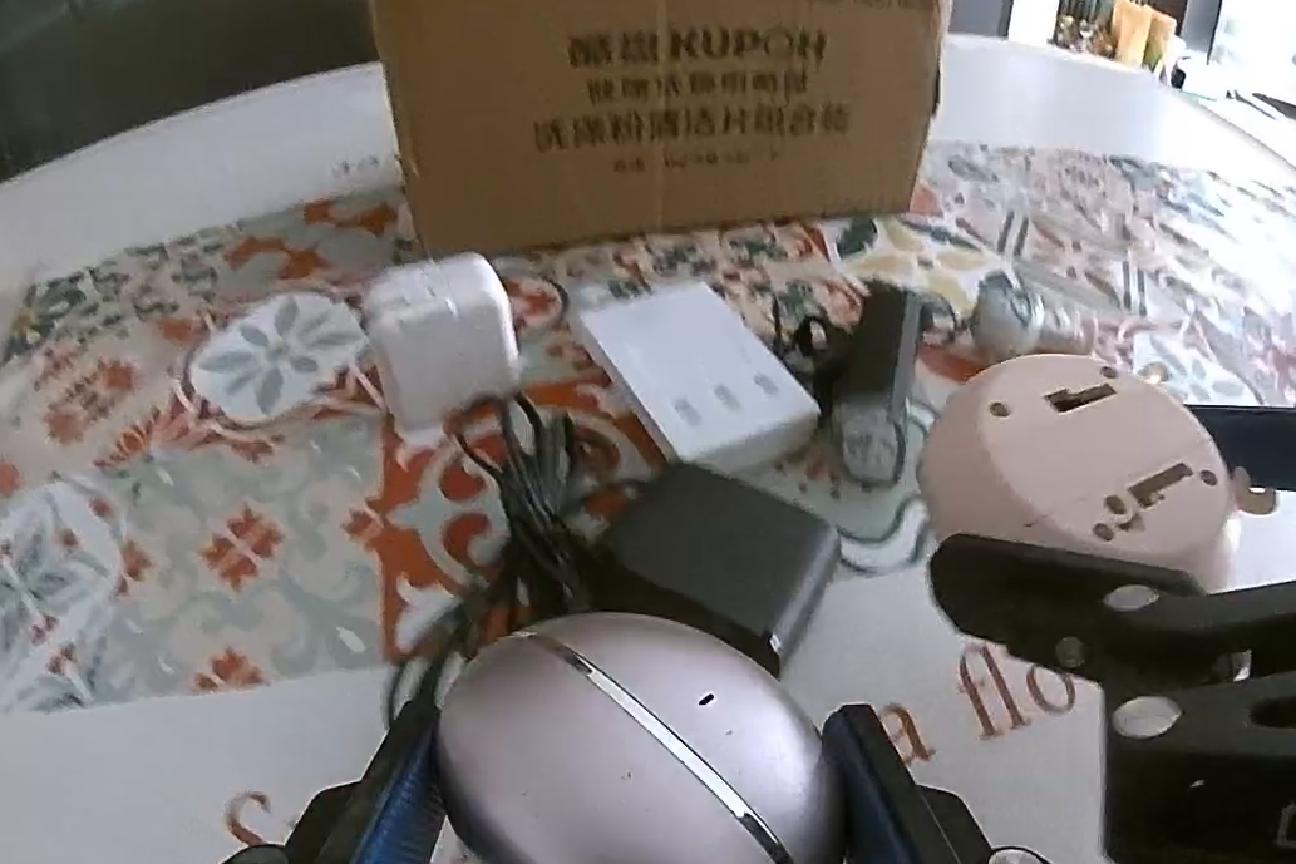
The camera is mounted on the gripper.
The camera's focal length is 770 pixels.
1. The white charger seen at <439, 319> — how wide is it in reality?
Something like 43 millimetres.
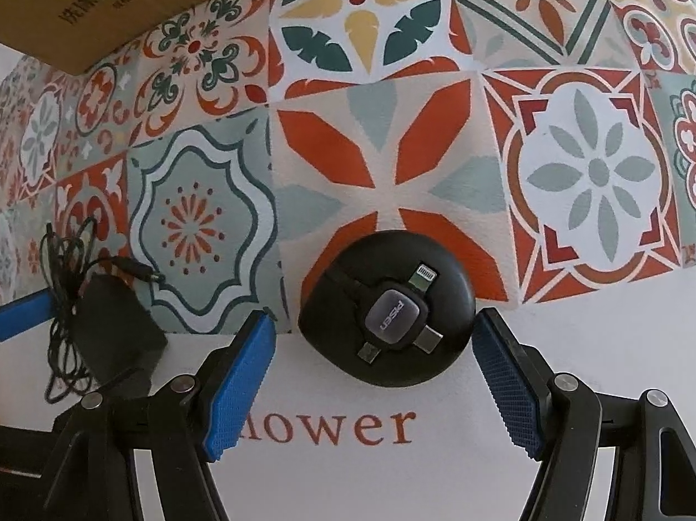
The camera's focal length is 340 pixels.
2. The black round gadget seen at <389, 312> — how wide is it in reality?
Something like 52 millimetres.
